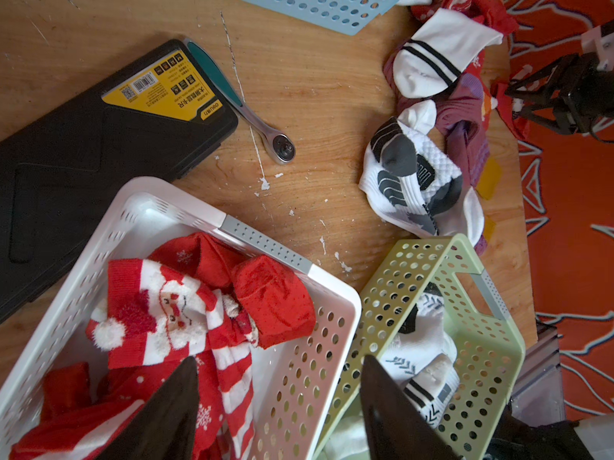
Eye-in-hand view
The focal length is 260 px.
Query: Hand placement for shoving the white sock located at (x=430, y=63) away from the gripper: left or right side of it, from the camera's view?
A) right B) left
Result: B
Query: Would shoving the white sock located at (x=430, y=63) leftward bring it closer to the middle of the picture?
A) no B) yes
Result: B
